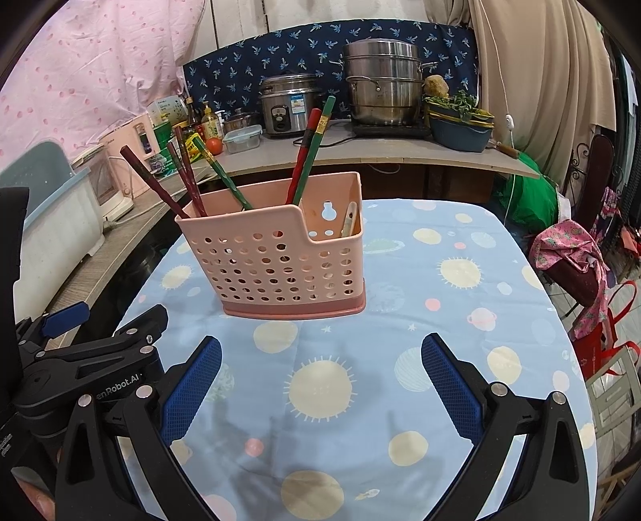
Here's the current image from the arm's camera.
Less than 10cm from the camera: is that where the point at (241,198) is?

No

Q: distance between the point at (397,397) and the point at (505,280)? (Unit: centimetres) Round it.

23cm

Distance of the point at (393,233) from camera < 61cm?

Yes

